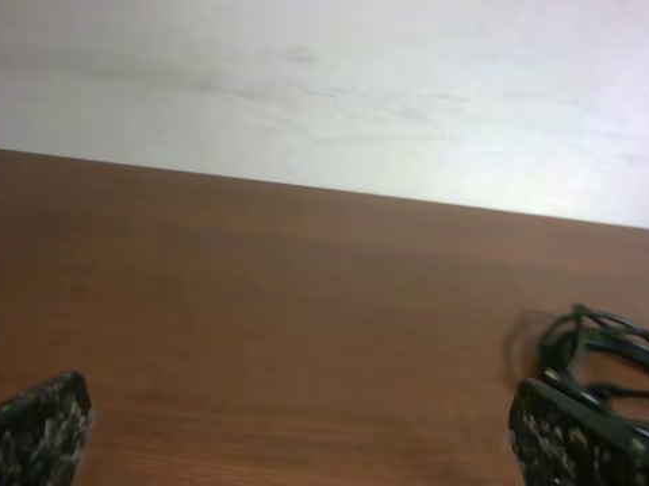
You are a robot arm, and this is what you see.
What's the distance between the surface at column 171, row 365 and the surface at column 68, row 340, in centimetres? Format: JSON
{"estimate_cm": 8.3}

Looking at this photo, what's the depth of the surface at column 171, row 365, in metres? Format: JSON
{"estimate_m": 0.320}

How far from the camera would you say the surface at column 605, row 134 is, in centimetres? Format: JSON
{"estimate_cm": 58.7}

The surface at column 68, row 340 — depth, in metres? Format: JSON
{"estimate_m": 0.326}

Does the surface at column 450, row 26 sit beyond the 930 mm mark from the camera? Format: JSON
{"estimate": false}

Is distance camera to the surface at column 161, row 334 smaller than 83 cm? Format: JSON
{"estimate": true}

